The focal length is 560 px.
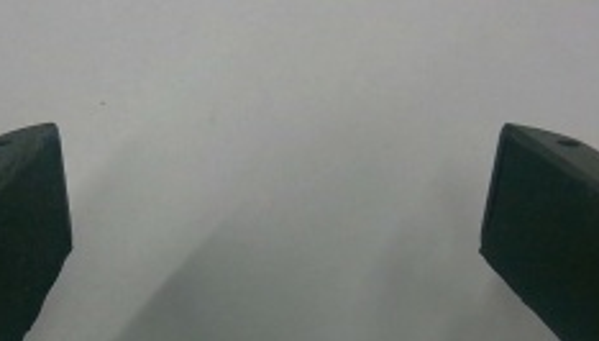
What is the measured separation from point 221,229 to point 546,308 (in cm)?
6.4

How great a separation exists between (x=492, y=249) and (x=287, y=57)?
68 mm

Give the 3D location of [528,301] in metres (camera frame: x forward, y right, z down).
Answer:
(0.096, 0.038, 0.022)

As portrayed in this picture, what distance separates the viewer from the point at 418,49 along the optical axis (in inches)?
5.66

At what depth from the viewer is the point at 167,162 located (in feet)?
0.425

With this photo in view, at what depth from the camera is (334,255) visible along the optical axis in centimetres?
11.7

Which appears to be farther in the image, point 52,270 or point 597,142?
point 597,142

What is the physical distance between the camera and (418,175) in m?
0.126

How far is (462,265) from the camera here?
11.5cm

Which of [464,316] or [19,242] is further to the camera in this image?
[464,316]

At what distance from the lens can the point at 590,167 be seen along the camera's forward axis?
0.084 m

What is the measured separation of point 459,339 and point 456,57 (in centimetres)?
6.9

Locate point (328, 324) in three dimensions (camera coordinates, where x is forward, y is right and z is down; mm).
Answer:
(110, 5, 30)

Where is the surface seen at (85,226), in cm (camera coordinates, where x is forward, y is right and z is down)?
(12.2, -4.9, 1.3)

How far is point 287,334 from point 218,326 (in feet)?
0.046

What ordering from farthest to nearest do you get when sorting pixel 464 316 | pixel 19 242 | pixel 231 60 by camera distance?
pixel 231 60, pixel 464 316, pixel 19 242

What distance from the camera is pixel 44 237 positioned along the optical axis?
0.089m

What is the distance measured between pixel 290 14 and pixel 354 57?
23mm

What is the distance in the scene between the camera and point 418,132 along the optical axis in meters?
0.131

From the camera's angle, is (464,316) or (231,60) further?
(231,60)

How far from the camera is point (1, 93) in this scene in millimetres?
142

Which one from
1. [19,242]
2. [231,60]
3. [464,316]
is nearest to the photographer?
[19,242]
